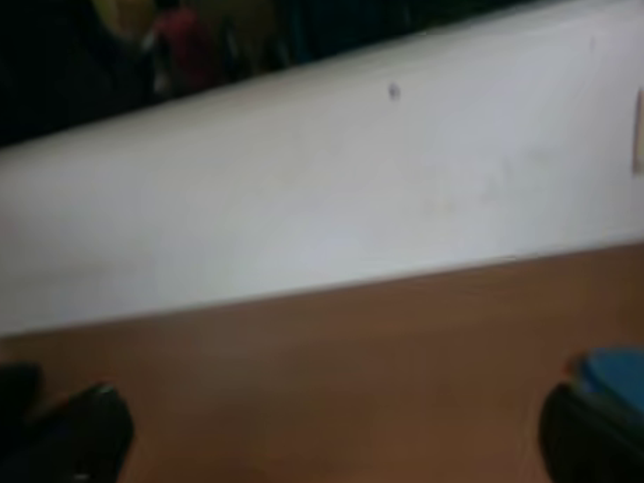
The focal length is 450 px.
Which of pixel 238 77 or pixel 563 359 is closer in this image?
pixel 563 359

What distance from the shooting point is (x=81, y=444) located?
0.259 feet

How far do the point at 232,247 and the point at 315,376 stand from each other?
0.996ft

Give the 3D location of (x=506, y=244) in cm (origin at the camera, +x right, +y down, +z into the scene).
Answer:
(32.6, 0.6, 79.2)

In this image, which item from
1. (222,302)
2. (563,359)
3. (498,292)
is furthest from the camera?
(222,302)

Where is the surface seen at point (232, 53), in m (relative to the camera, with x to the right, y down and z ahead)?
(-0.143, -0.302, 0.729)

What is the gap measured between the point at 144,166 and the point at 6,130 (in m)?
0.287

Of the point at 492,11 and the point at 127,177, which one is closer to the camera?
the point at 492,11

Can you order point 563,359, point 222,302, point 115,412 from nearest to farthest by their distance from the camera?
point 115,412 → point 563,359 → point 222,302

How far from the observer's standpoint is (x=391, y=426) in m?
0.579

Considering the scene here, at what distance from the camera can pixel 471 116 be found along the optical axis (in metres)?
0.684

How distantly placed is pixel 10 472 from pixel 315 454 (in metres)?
0.567

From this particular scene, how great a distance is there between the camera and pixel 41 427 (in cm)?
7.2

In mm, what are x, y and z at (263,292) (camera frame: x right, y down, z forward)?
(-117, 102, 912)

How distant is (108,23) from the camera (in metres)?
0.722

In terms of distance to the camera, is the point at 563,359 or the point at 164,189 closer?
the point at 563,359

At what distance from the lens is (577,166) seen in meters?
0.705

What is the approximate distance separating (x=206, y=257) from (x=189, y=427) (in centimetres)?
32.5

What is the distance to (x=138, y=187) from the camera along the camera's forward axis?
32.13 inches

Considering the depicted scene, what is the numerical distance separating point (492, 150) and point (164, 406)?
65.9 cm

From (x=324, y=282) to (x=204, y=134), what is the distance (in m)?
0.349

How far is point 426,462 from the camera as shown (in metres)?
0.526

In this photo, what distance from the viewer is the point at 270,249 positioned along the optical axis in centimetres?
85.5
